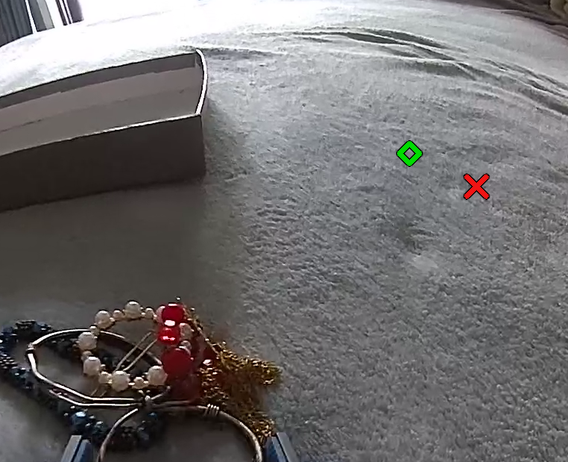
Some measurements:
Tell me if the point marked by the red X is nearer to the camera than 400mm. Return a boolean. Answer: true
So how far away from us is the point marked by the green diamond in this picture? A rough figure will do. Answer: around 264mm
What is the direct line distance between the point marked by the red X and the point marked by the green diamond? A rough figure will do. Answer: around 46mm
